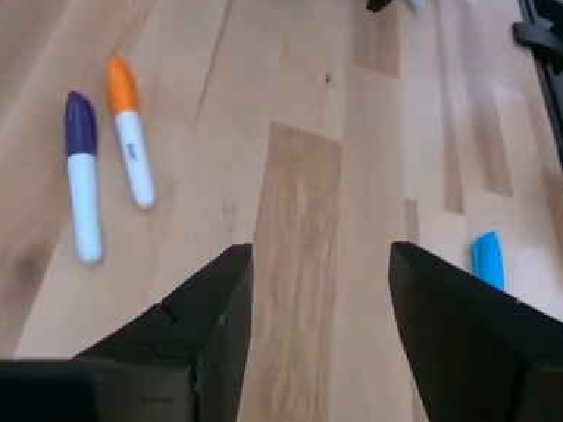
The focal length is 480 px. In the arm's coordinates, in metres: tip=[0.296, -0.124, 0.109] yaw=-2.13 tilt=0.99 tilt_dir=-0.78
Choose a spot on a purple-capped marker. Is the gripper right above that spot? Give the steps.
Purple-capped marker: at (78, 112)
Going straight down, the gripper lands at: (217, 379)
Error right in the picture ~ -0.082 m
Error up in the picture ~ 0.113 m
Picture right, in the arm's axes = (cos(yaw), sin(yaw)) = (cos(-2.13), sin(-2.13)) = (-0.531, -0.848)
Picture up, in the arm's axes = (-sin(yaw), cos(yaw)) = (0.848, -0.531)
Move = error right * picture right + error up * picture up = -0.082 * (-0.531, -0.848) + 0.113 * (0.848, -0.531) = (0.139, 0.010) m
New position = tip + move = (0.296, -0.124) + (0.139, 0.010) = (0.435, -0.114) m
Length of the move = sqrt(0.139**2 + 0.010**2) = 0.139 m
Lined up (within 0.02 m)? 0.139 >= 0.02, so no
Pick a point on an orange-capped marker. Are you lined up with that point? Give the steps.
Orange-capped marker: at (124, 93)
Going straight down, the gripper lands at: (217, 379)
Error right in the picture ~ -0.064 m
Error up in the picture ~ 0.132 m
Picture right, in the arm's axes = (cos(yaw), sin(yaw)) = (cos(-2.13), sin(-2.13)) = (-0.531, -0.848)
Picture up, in the arm's axes = (-sin(yaw), cos(yaw)) = (0.848, -0.531)
Move = error right * picture right + error up * picture up = -0.064 * (-0.531, -0.848) + 0.132 * (0.848, -0.531) = (0.146, -0.016) m
New position = tip + move = (0.296, -0.124) + (0.146, -0.016) = (0.442, -0.140) m
Length of the move = sqrt(0.146**2 + (-0.016)**2) = 0.147 m
Lined up (within 0.02 m)? 0.147 >= 0.02, so no
